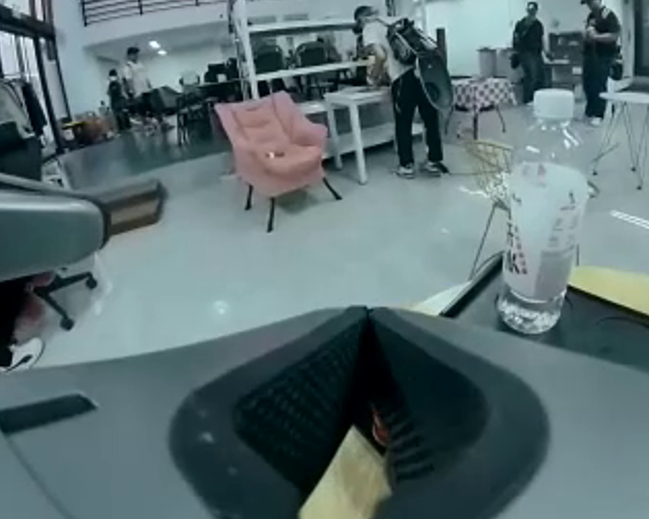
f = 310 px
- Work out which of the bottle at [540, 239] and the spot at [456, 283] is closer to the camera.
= bottle at [540, 239]
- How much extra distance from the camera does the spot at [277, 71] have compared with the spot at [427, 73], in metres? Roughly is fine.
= 0.6
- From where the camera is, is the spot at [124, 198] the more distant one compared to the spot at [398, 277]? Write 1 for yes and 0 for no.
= 1
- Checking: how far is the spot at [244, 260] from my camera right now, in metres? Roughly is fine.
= 2.0
